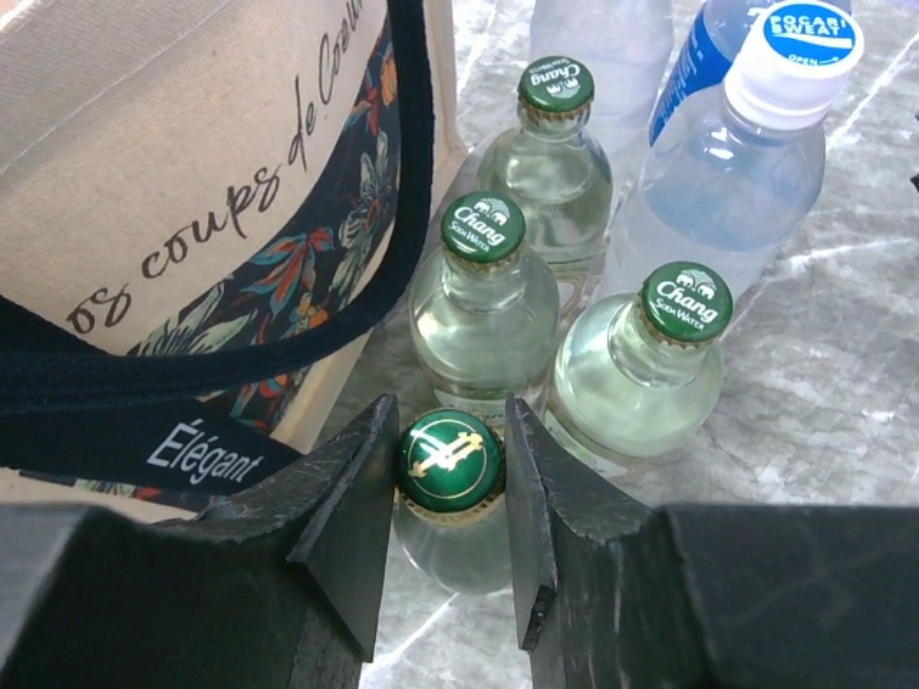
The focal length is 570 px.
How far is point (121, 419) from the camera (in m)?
0.171
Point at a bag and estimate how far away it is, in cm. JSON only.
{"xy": [218, 164], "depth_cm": 15.2}
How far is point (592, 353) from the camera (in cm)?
20.6
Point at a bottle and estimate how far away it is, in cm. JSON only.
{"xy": [639, 369], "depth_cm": 18.8}
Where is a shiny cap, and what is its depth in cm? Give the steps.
Pixel: (451, 455)
Edge pixels: (451, 409), (451, 511)
Size in the image = 511 - 409 = 102 px
Actual size ≈ 2.4 cm
Distance = focal length · actual size / size in the image = 570 · 2.4 / 102 = 13.4 cm
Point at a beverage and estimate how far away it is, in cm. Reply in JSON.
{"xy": [483, 297], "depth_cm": 20.1}
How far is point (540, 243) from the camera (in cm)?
25.0
